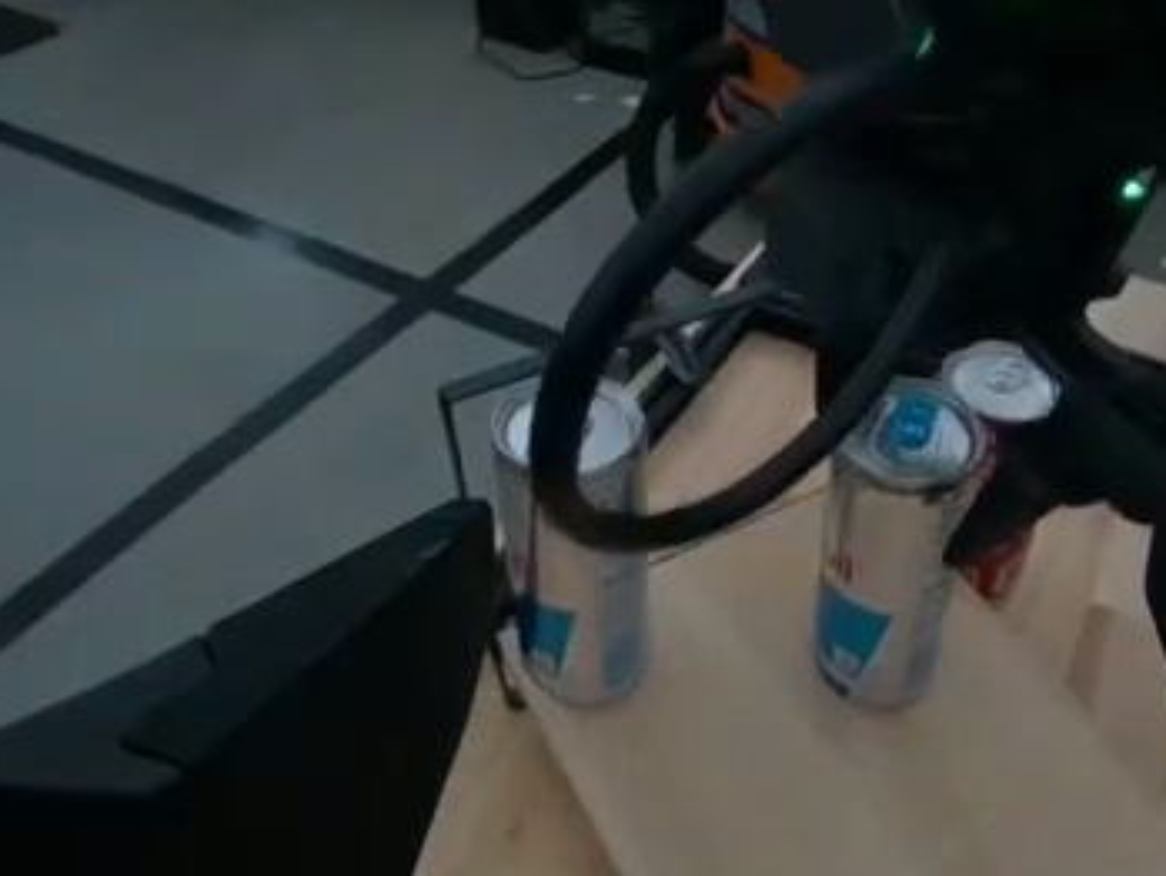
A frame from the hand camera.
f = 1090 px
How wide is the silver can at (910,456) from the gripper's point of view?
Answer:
roughly 42 millimetres
